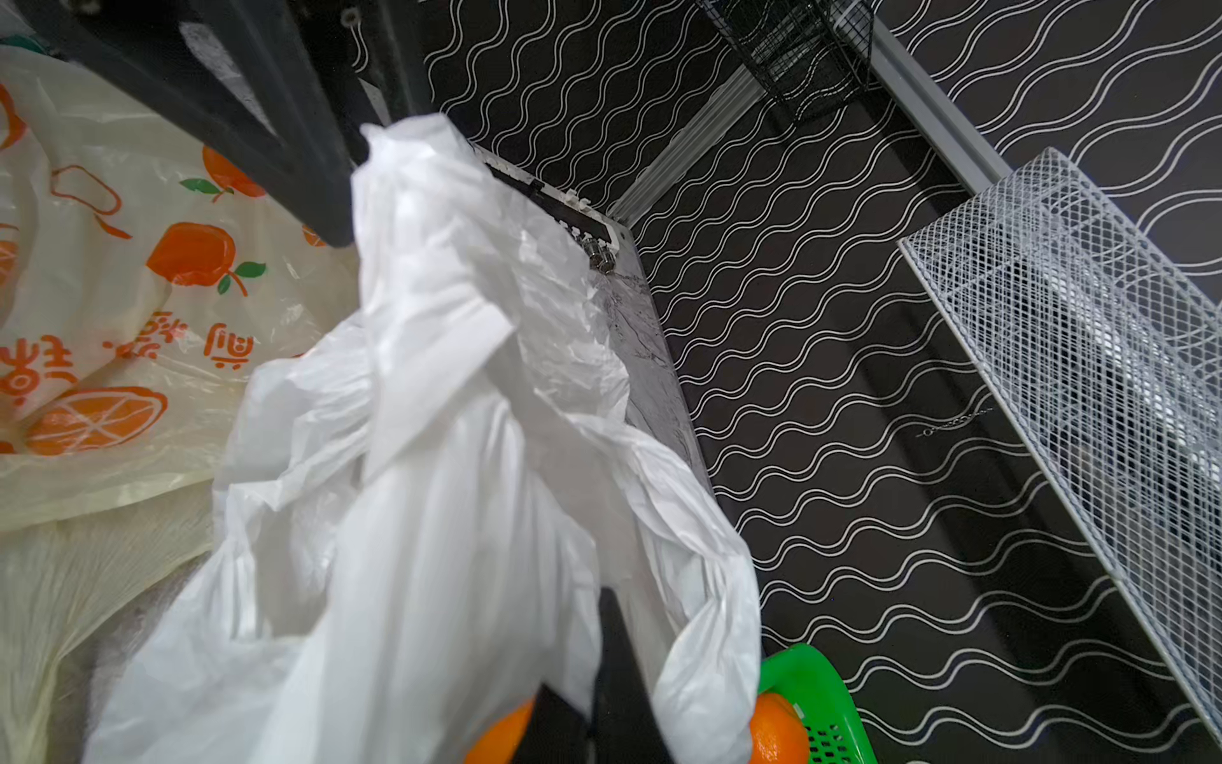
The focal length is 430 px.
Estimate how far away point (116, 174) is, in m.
0.27
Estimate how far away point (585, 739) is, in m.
0.06
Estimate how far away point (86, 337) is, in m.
0.22
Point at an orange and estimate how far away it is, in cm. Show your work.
Pixel: (99, 417)
Edge pixels: (90, 389), (100, 448)
Size in pixels = sqrt((100 - 90)^2 + (448 - 389)^2) = 60 px
True size ≈ 3.1 cm
Depth = focal length * true size / size in pixels = 430 * 3.1 / 60 = 22.2 cm
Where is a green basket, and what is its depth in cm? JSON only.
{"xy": [799, 675], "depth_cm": 39.0}
